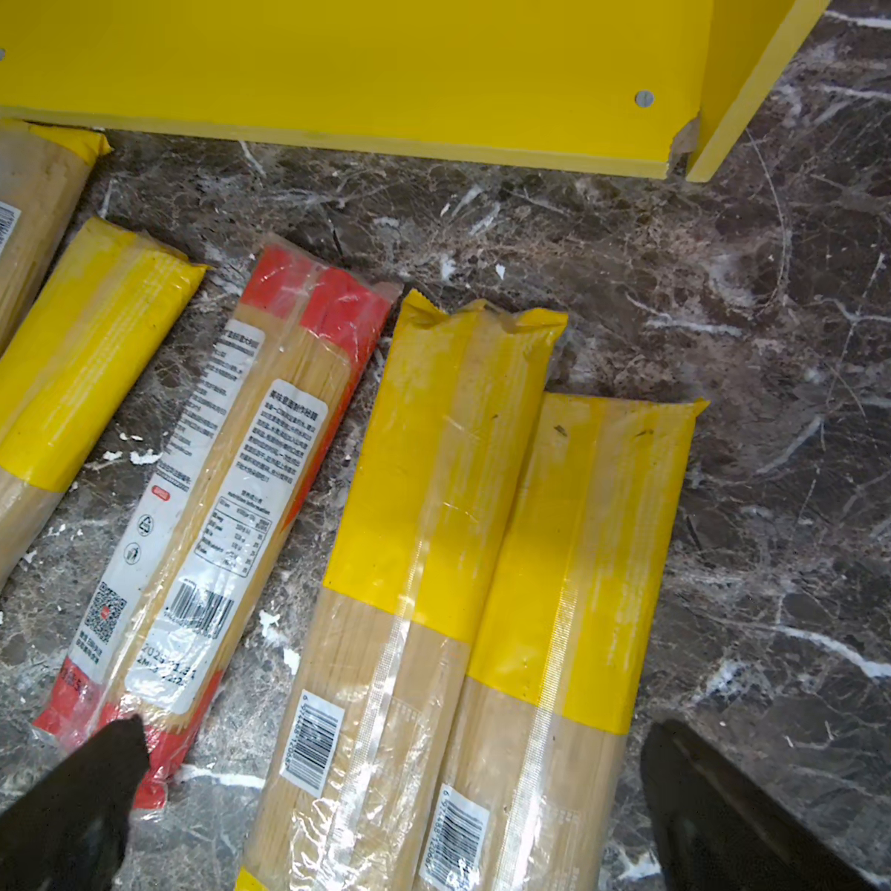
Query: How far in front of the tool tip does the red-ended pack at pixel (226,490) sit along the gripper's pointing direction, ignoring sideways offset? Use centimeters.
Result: 15.6 centimeters
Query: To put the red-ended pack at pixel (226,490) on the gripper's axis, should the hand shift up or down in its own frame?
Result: down
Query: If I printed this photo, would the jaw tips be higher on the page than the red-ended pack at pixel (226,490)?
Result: no
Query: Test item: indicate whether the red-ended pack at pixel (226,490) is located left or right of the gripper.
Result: left
